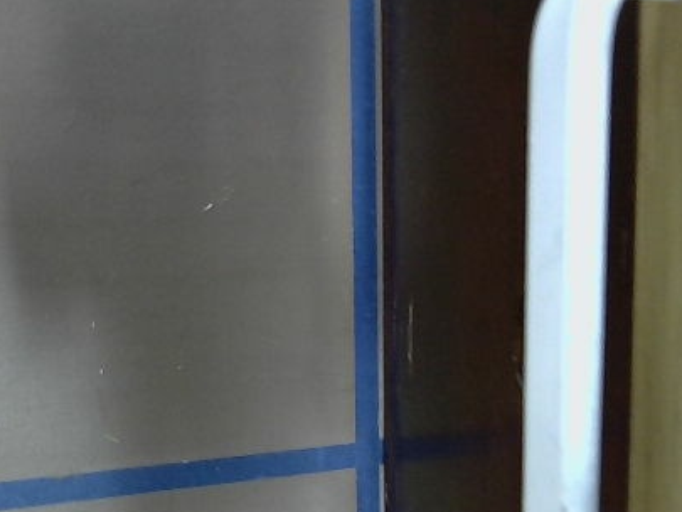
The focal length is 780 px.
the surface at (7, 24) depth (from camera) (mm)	252
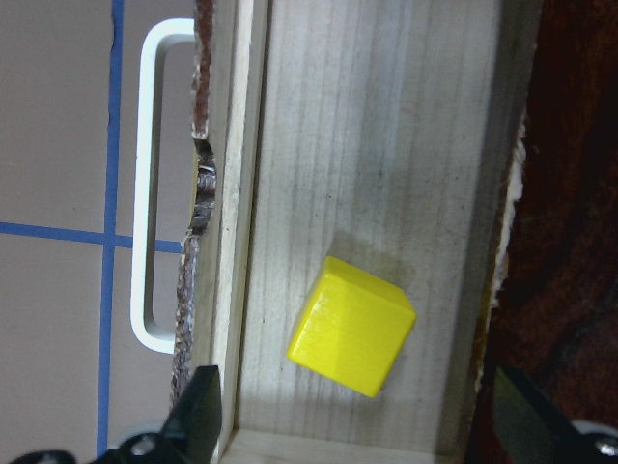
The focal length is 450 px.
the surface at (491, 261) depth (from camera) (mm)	179
